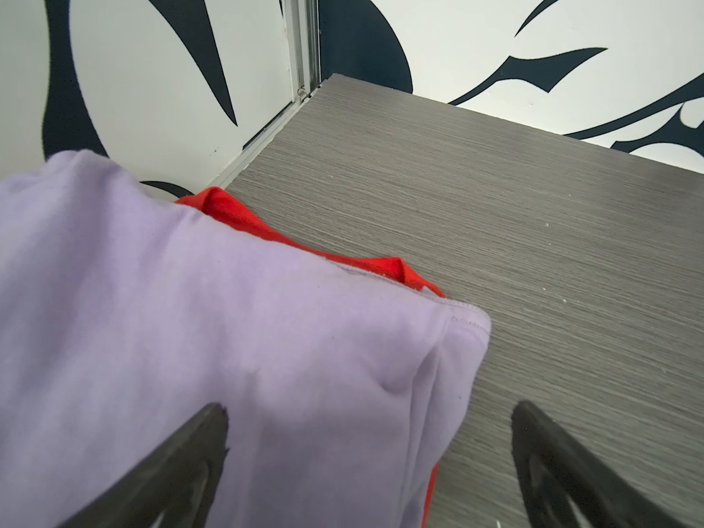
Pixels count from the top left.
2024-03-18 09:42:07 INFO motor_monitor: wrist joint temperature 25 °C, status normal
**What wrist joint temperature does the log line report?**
25 °C

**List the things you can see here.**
Lavender fabric, red fabric, a grey surface, white panels with dark patterns, and two dark gripper fingers.

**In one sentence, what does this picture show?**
It shows lavender cloth lying on top of red cloth on a grey surface, seen from just behind a gripper's two dark fingers.

**please estimate depth for the bright red t-shirt @ (225, 210)
Measure in centimetres. Answer in JSON.**
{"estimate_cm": 23.3}

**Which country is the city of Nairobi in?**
Kenya

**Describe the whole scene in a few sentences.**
A piece of light purple fabric lies over some bright red fabric on a grey, finely streaked surface. Behind it are white panels with dark, curving shapes on them. Two dark gripper fingers reach in from the bottom of the view.

